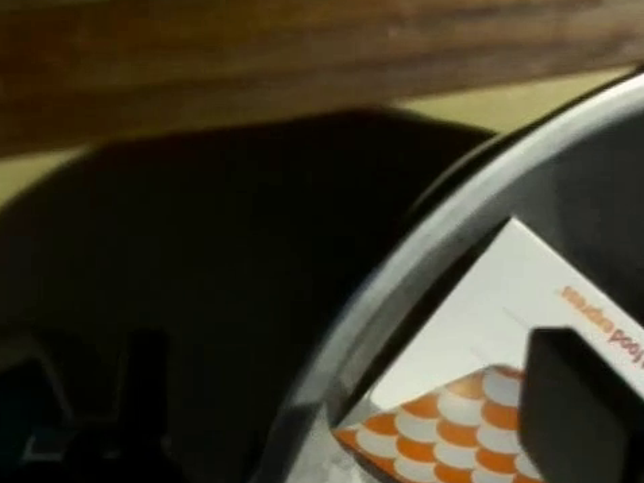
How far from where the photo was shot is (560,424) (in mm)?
157

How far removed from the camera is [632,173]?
24.0 cm

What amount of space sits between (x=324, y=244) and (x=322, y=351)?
0.254 ft

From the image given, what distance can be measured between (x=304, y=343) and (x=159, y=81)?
0.476 ft

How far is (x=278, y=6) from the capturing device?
100 mm

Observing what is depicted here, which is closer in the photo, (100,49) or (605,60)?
(100,49)

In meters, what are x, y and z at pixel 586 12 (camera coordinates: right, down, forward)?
(0.028, -0.025, 0.114)

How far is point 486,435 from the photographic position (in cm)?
24.4

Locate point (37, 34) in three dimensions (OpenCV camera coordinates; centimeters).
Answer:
(-2.7, -2.0, 9.1)

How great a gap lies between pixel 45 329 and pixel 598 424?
0.393 feet

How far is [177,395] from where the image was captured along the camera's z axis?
0.747 feet

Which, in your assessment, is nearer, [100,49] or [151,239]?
[100,49]

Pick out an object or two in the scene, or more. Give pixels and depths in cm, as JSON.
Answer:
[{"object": "white card", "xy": [473, 445], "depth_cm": 24.4}]

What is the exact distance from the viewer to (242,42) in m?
0.099

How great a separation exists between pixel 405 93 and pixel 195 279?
0.402 ft

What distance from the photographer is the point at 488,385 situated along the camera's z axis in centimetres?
24.7

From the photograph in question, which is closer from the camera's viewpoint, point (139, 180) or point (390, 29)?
point (390, 29)

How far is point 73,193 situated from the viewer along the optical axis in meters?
0.207
